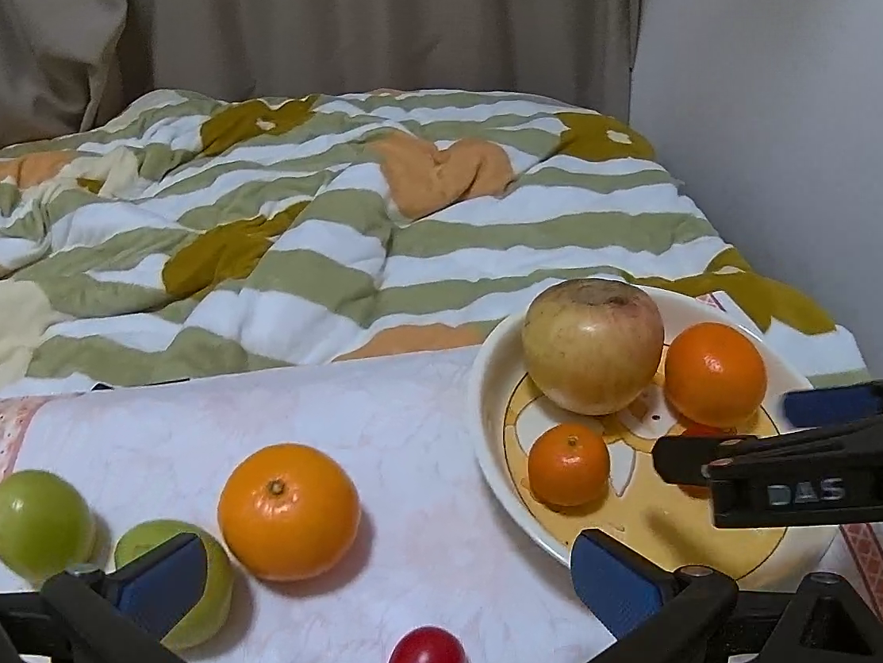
Which side of the large orange seen at (286, 508) is the inner side, facing the red cherry tomato seen at (428, 662), in the image, left or right?
Right
If the arm carries something sideways from the large orange seen at (286, 508) to the red cherry tomato seen at (428, 662), which direction does it move across the picture, left or right?
Right
